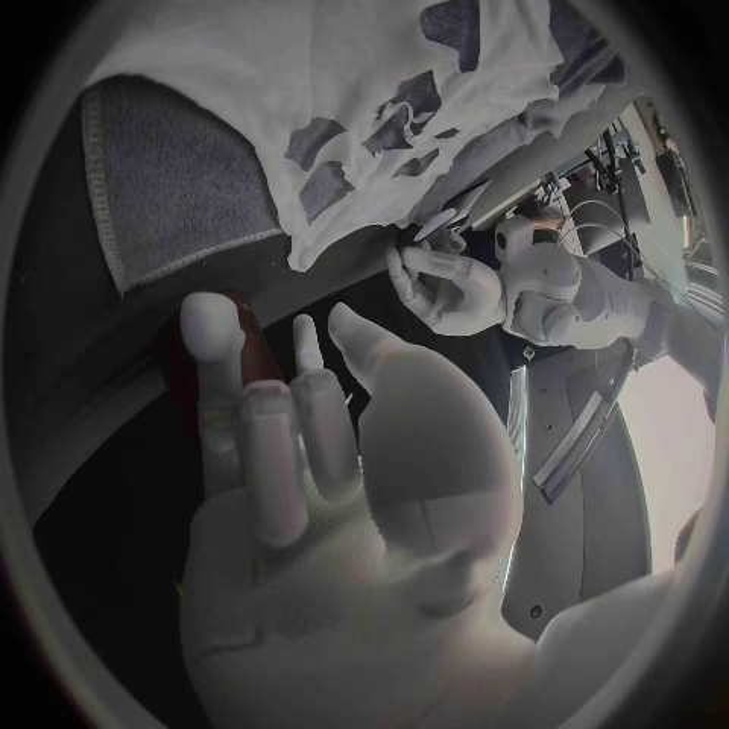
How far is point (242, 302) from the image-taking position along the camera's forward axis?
0.14 metres

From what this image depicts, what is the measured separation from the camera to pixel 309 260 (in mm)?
165

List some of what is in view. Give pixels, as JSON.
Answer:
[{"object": "mask", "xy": [353, 69]}, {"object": "mat", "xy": [167, 175]}]

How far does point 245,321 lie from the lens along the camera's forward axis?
0.439 feet

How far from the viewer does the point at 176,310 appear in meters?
0.10
